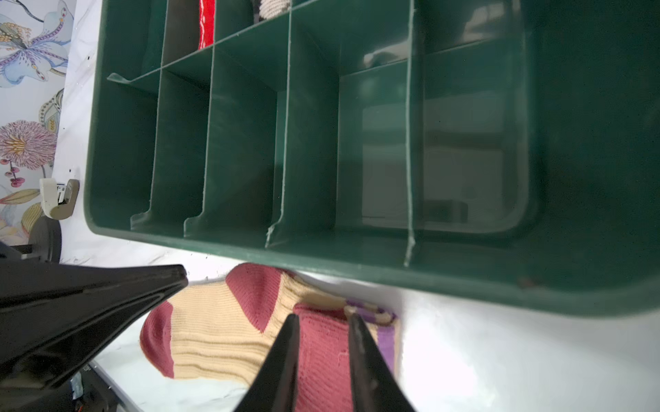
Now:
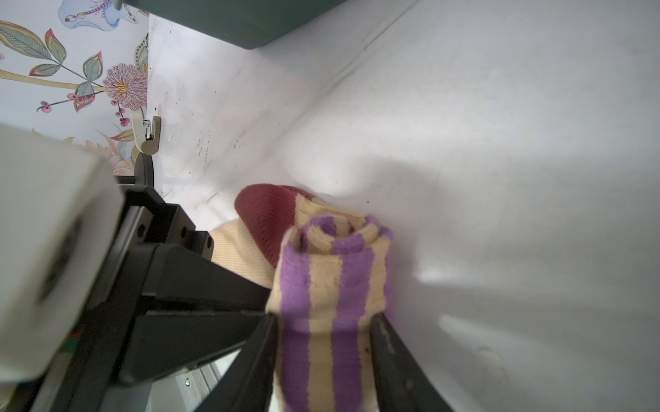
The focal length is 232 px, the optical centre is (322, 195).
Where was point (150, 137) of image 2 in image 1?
[63, 201]
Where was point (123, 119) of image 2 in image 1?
[15, 180]
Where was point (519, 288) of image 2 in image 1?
[361, 288]
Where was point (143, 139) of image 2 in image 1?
[54, 204]
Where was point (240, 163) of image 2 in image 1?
hidden
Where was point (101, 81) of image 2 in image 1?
out of view
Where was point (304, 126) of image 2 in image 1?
hidden
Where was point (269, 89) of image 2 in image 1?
hidden
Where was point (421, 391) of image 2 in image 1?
on the gripper
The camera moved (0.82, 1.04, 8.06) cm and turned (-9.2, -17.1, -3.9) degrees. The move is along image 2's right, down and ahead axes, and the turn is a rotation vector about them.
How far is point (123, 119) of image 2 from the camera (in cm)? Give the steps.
Match in image 1: (15, 180)
Lens distortion: small
Without the rotation = (15, 180) rotated by (9.2, 17.1, 3.9) degrees = (152, 137)
Shift in x = 152 - 123 = 29 px
Pixels from centre = 152 - 322 = -170 px
Depth = (focal length × move right - pixels from centre × move ahead) / shift = (232 × 0.82 - (-170) × 8.06) / 29 = (190.24 - (-1370.2)) / 29 = 1560.44 / 29 = 53.8 cm
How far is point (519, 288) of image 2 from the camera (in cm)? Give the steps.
Match in image 1: (361, 288)
Lens distortion: small
Without the rotation = (361, 288) rotated by (9.2, 17.1, 3.9) degrees = (428, 258)
Shift in x = 428 - 519 = -91 px
Pixels from centre = 428 - 322 = 106 px
Depth = (focal length × move right - pixels from centre × move ahead) / shift = (232 × 0.82 - 106 × 8.06) / (-91) = (190.24 - 854.36) / (-91) = -664.12 / (-91) = 7.3 cm
